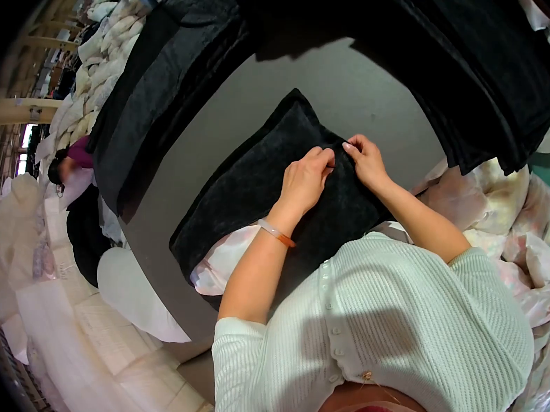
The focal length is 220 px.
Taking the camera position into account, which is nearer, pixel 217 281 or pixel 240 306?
pixel 240 306

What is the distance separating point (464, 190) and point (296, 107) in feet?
3.10

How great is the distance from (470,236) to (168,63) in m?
1.57

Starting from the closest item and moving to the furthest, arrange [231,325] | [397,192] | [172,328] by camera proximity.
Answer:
[231,325] < [397,192] < [172,328]

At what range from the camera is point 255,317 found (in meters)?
0.30

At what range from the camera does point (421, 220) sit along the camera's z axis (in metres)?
0.28

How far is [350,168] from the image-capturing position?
378 mm

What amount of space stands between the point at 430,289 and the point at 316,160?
0.25m

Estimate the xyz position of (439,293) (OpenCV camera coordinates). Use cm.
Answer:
(16.9, 9.0, 16.0)

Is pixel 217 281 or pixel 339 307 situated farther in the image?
pixel 217 281

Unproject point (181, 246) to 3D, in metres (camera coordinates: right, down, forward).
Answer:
(-0.231, 0.097, 0.486)

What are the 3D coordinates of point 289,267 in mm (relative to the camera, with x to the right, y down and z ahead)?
(25, 108, 366)

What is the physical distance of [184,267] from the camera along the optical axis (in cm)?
46.9

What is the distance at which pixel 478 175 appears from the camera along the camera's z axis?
0.72m

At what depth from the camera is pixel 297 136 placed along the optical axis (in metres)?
0.39

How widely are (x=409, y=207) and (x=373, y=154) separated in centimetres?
10.9

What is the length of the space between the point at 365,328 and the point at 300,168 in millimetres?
244

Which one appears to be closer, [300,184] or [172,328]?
[300,184]

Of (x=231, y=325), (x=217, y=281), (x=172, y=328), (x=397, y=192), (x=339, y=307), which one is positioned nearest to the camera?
(x=339, y=307)

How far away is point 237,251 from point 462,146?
0.55m

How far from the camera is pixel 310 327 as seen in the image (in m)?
0.22

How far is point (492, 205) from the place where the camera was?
66.0 centimetres

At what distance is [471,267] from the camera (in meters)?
0.19
